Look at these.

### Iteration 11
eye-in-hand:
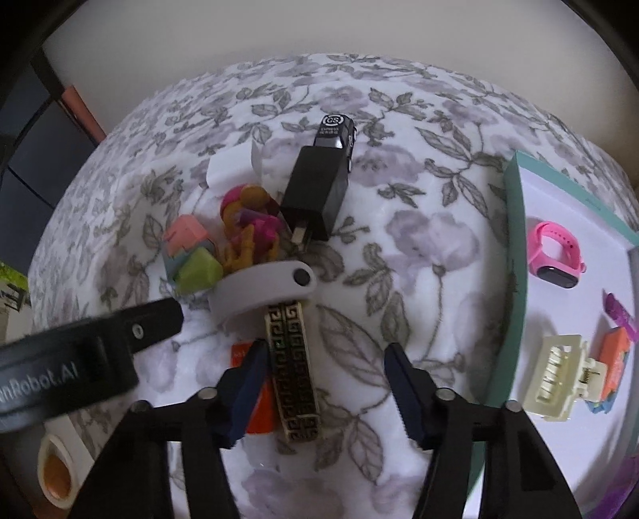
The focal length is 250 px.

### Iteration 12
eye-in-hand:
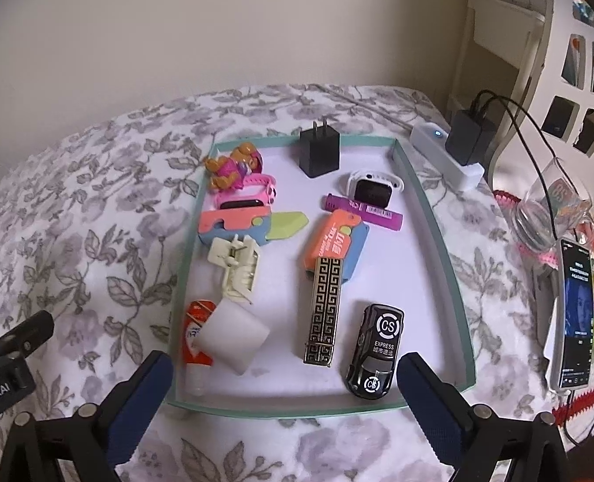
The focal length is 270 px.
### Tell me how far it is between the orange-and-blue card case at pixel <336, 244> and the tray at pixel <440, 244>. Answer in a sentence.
The direct distance between the orange-and-blue card case at pixel <336, 244> and the tray at pixel <440, 244> works out to 10.0 centimetres.

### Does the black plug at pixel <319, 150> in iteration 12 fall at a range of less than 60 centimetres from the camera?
Yes.

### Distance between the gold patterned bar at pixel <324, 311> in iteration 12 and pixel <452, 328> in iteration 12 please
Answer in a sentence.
Measured in 3D, the distance from the gold patterned bar at pixel <324, 311> in iteration 12 to pixel <452, 328> in iteration 12 is 11.5 centimetres.

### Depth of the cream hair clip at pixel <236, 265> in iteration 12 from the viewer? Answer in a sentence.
The camera is separated from the cream hair clip at pixel <236, 265> in iteration 12 by 19.8 centimetres.

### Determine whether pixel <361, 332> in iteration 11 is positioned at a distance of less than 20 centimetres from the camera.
Yes.

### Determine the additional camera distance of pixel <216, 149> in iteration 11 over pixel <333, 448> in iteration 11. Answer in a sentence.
The additional distance from the camera to pixel <216, 149> in iteration 11, beyond pixel <333, 448> in iteration 11, is 11.0 centimetres.

